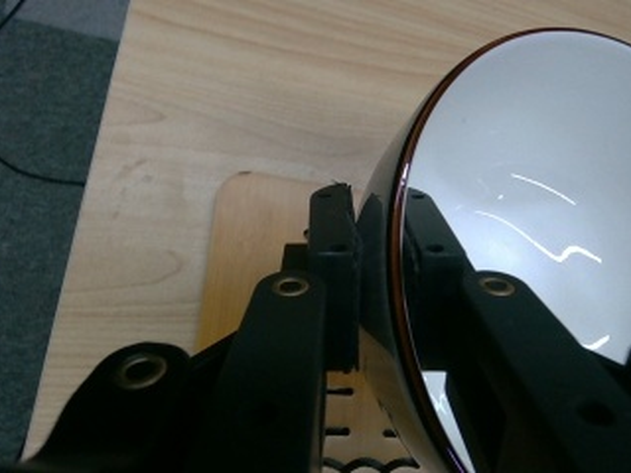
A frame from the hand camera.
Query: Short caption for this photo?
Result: Gripper holding a bowl's rim
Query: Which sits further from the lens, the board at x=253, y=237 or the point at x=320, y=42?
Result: point at x=320, y=42
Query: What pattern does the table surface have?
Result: It has a light wood grain.
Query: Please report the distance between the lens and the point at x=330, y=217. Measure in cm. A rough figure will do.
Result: 10
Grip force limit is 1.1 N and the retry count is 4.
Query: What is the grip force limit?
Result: 1.1 N
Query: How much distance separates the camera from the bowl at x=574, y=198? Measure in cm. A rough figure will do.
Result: 17
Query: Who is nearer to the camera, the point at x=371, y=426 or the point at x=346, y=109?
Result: point at x=371, y=426
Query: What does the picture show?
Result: A black robot gripper grasps the edge of a bowl with a white inside and brown rim, above a wooden board on a light wood table.
